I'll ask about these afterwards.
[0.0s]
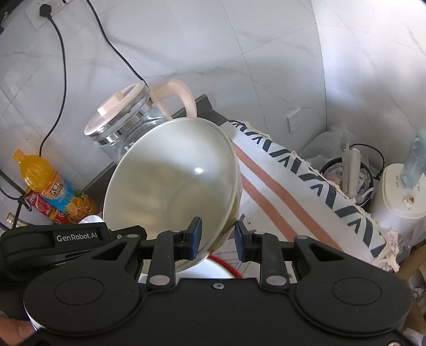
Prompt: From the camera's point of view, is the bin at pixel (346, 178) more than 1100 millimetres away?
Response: No.

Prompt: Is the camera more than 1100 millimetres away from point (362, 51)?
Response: No.

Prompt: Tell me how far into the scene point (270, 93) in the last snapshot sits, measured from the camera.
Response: 631 millimetres.

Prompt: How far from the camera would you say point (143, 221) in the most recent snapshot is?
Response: 190 millimetres.

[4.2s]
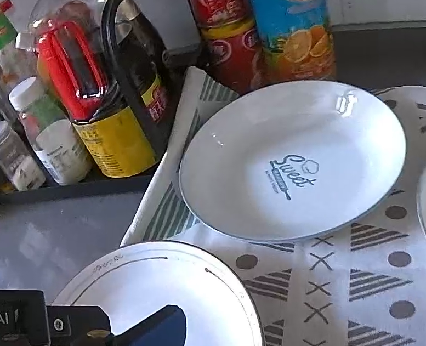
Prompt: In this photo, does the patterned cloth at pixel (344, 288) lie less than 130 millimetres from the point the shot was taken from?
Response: No.

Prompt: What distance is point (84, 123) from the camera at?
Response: 380 millimetres.

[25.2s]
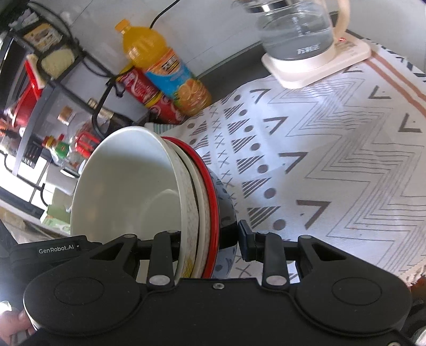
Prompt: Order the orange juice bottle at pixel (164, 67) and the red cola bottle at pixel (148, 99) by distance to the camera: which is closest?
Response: The orange juice bottle.

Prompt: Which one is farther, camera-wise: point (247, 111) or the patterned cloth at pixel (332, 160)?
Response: Point (247, 111).

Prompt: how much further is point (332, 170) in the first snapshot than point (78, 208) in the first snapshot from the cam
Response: 250 millimetres.

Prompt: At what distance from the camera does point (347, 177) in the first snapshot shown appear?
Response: 593 millimetres.

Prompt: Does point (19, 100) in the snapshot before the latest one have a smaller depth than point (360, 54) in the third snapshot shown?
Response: No.

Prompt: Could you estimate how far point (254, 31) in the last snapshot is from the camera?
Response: 377 millimetres.

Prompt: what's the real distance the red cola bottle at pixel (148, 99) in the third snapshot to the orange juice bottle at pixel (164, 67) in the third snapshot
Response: 102 millimetres.

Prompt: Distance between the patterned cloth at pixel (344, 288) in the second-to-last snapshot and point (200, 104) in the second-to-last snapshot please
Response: 244 millimetres.

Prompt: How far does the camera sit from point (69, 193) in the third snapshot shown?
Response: 436 millimetres.

